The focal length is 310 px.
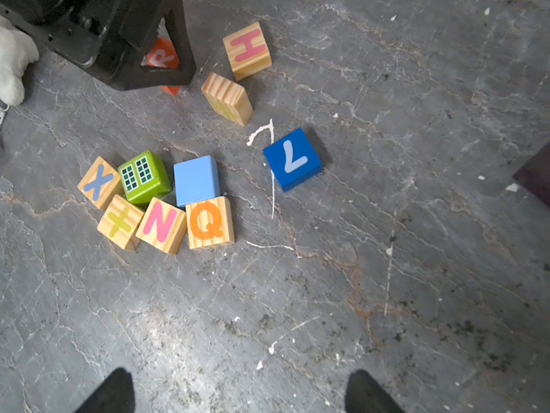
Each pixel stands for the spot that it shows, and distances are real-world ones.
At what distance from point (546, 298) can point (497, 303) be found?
24 mm

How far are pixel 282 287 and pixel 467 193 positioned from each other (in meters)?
0.126

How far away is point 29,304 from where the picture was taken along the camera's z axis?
23.2 centimetres

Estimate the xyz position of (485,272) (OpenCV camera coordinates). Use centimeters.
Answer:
(12.0, 3.5, 19.3)

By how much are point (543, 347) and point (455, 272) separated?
0.169 ft

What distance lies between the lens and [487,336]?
0.612 feet

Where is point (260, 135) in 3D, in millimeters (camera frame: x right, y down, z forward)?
(-12, -49, 231)

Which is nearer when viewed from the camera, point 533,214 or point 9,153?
point 533,214

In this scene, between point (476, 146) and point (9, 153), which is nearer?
point (476, 146)

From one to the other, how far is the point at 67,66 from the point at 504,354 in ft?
1.276

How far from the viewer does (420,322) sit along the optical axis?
0.192 meters

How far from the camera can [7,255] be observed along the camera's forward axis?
9.63 inches

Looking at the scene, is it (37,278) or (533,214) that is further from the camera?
(37,278)

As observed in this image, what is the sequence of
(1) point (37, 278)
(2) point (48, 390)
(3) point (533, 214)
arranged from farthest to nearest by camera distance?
(1) point (37, 278) → (2) point (48, 390) → (3) point (533, 214)

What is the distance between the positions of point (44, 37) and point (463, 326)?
0.260 m

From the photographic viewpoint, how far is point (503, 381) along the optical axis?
181 mm

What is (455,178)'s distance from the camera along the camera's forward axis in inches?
8.09

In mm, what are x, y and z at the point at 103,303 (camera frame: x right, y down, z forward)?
(-131, 68, 223)

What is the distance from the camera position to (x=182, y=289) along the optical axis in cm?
21.6

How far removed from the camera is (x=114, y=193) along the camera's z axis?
0.227 m

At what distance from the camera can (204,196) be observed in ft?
0.697

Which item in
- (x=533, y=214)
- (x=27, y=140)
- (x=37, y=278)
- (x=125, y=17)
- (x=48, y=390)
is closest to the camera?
(x=125, y=17)

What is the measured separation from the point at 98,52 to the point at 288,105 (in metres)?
0.136
